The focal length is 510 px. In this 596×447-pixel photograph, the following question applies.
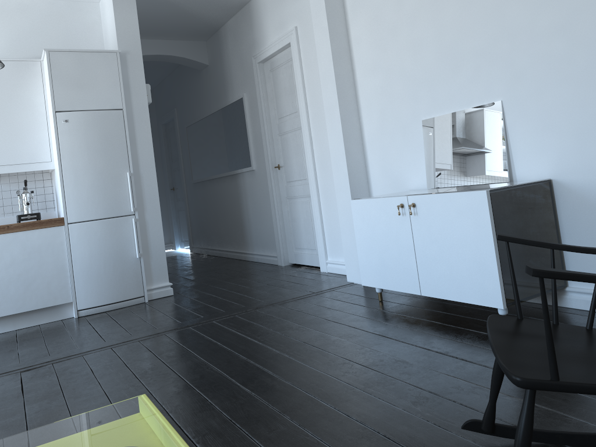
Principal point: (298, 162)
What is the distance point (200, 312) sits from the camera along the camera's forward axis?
400 centimetres

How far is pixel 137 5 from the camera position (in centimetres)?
570

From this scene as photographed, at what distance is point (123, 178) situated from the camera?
474 centimetres

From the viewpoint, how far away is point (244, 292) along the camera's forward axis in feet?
15.0

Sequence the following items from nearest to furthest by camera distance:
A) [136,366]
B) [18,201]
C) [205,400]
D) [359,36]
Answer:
[205,400] < [136,366] < [359,36] < [18,201]

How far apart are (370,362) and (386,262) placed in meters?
1.02

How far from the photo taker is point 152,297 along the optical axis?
481cm

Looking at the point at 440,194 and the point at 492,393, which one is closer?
the point at 492,393

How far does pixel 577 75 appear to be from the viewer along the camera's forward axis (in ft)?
9.01

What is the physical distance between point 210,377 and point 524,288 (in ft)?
24.9

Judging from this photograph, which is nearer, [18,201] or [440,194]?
[440,194]

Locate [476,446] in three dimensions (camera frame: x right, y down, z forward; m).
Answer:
(0.56, 0.89, 1.60)

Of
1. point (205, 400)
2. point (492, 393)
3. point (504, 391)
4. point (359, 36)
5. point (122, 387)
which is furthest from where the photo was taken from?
point (359, 36)

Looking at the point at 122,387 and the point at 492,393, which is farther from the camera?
the point at 122,387

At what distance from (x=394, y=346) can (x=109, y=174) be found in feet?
10.2

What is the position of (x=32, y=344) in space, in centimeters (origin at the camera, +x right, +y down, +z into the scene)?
(-190, 130, 368)

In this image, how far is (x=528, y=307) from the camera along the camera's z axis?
3.01 m

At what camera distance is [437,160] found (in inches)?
143

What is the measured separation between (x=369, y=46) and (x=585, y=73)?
6.01 feet

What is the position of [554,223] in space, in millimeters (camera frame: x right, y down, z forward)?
(4581, 1087, 9158)

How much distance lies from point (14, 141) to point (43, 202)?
710mm

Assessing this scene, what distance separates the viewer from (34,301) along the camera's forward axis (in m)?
4.29

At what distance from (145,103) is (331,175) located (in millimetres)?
1937
